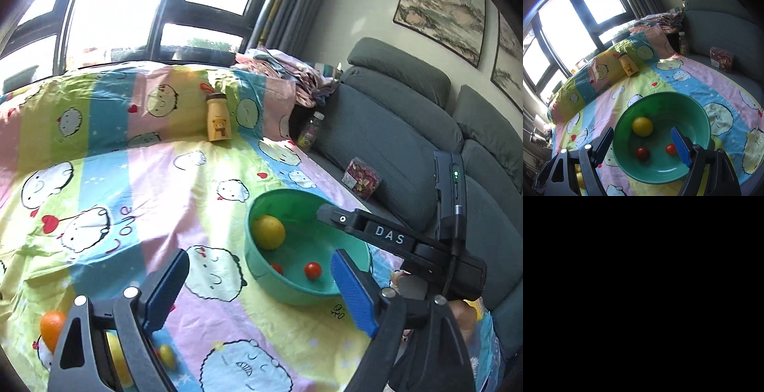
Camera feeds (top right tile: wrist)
Along the camera's viewing axis, the spot at <601, 61> is 0.478 meters out.
Along the camera's viewing axis, the spot at <637, 153> is 0.200 meters out.
Along the camera's viewing axis, the bowl seen at <702, 111> is 0.150 meters out.
Along the camera's viewing axis, the yellow lemon seen at <642, 126> is 0.218 meters out.
Along the camera's viewing axis, the spot at <642, 26> is 0.487 meters out.
Along the camera's viewing axis, the spot at <579, 105> is 0.533 meters out.
The spot at <675, 161> is at a depth of 0.168 meters.
